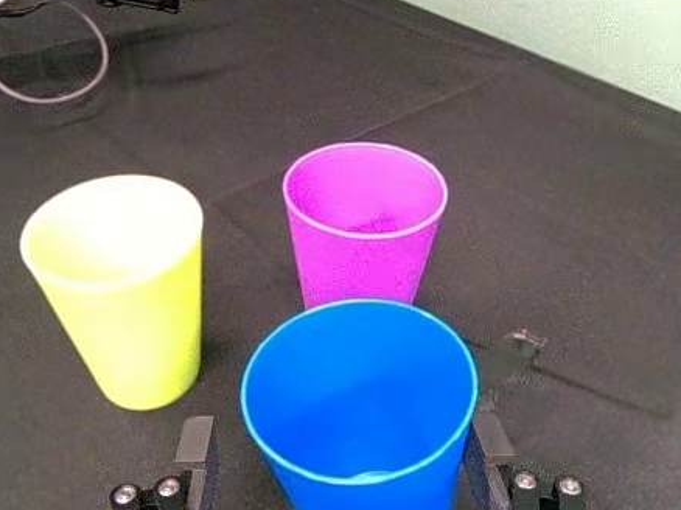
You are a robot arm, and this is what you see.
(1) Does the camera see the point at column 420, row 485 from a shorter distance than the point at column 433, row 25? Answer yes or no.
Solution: Yes
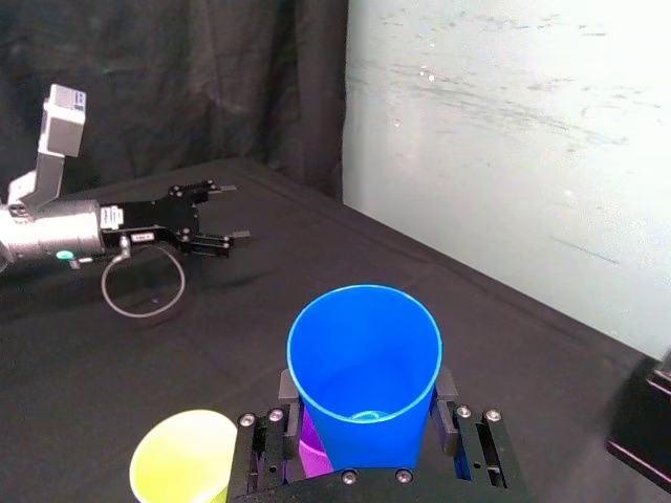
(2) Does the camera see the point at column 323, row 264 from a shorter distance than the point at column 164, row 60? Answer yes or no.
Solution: Yes
